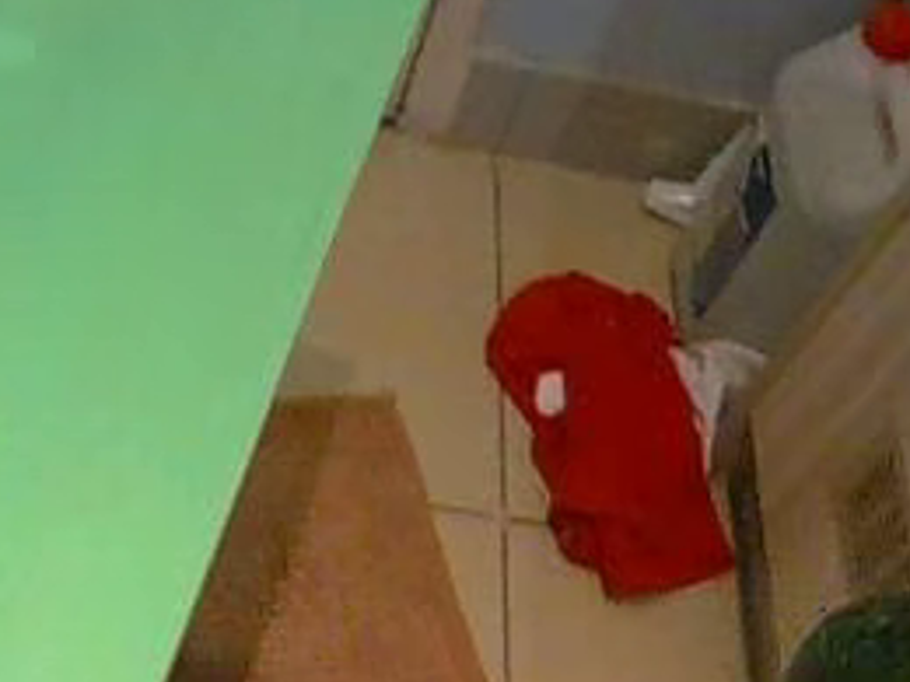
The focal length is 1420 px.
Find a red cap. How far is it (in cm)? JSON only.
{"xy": [890, 29], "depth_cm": 89.9}
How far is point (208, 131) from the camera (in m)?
0.412
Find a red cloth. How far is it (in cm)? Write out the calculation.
Pixel: (621, 452)
Opposite edges: (559, 279), (662, 587)
Apparent span = sqrt((662 - 559)**2 + (587 - 279)**2) = 325 px
True span ~ 23.8 cm
Depth = focal length * true span / apparent span = 1420 * 23.8 / 325 = 104.0 cm
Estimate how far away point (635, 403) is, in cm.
98.4
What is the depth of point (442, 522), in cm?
97.2
